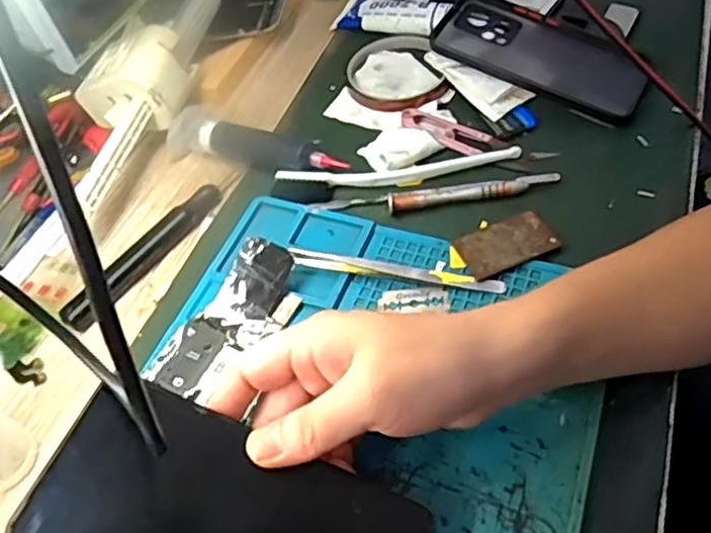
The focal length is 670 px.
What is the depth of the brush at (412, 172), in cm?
46.3
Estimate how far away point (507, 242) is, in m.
0.416
